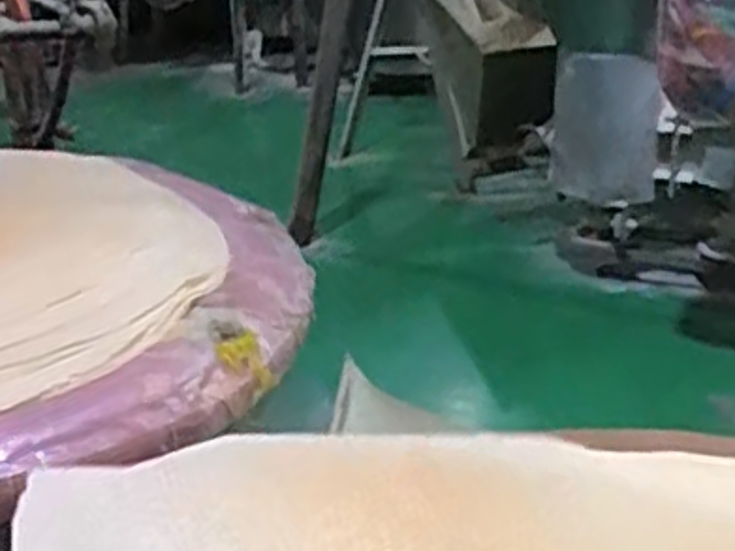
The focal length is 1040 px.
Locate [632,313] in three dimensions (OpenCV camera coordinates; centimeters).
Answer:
(50.6, 7.2, 198.5)

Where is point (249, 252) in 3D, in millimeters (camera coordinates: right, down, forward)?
(-126, -24, 1117)

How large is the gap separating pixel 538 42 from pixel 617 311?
53.9cm

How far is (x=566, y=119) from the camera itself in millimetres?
2103

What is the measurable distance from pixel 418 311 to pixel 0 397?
130.1cm

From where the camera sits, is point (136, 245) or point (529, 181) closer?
point (136, 245)

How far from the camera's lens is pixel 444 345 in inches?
80.14

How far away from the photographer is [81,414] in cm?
84.0

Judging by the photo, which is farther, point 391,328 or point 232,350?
point 391,328

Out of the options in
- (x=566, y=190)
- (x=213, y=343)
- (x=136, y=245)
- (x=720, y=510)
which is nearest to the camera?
(x=720, y=510)

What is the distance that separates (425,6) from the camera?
2801 mm

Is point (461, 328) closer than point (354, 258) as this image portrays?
Yes

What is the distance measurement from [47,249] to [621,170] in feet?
4.655

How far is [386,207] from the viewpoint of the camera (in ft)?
8.262

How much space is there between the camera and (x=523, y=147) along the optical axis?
96.61 inches

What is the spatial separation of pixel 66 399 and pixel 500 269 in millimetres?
1447

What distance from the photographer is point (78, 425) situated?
2.723ft

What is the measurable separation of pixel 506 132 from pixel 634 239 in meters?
0.489

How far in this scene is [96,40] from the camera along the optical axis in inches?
57.05

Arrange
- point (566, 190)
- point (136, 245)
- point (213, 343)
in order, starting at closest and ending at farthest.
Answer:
1. point (213, 343)
2. point (136, 245)
3. point (566, 190)

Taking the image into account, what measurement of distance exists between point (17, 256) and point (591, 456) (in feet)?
1.828

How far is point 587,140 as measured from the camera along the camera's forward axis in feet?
7.025

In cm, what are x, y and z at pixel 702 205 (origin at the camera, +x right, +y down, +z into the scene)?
(64.9, -13.5, 200.7)
